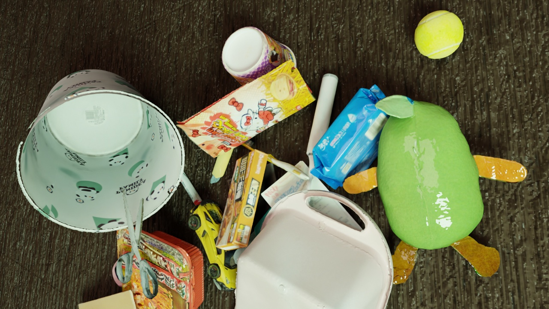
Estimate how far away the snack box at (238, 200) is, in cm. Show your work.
Opposite edges: (254, 150), (230, 250)
Physical span across the line of sight ~ 16.3 cm
Span in the image = sqrt((254 - 230)**2 + (250 - 150)**2) = 103 px
Focal length ~ 390 px
Depth = focal length * physical span / span in the image = 390 * 16.3 / 103 = 61.7 cm
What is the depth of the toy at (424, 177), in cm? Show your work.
Opposite edges: (401, 95), (401, 283)
Physical span across the line of sight ~ 24.8 cm
Span in the image = 283 - 95 = 188 px
Depth = focal length * physical span / span in the image = 390 * 24.8 / 188 = 51.4 cm
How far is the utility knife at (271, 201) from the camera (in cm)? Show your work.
Opposite edges: (308, 173), (229, 261)
Physical span across the line of sight ~ 18.9 cm
Span in the image = sqrt((308 - 229)**2 + (261 - 173)**2) = 118 px
Depth = focal length * physical span / span in the image = 390 * 18.9 / 118 = 62.5 cm
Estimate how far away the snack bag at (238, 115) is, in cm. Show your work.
Opposite edges: (193, 141), (303, 79)
Physical span across the line of sight ~ 20.7 cm
Span in the image = sqrt((303 - 193)**2 + (141 - 79)**2) = 126 px
Depth = focal length * physical span / span in the image = 390 * 20.7 / 126 = 64.1 cm
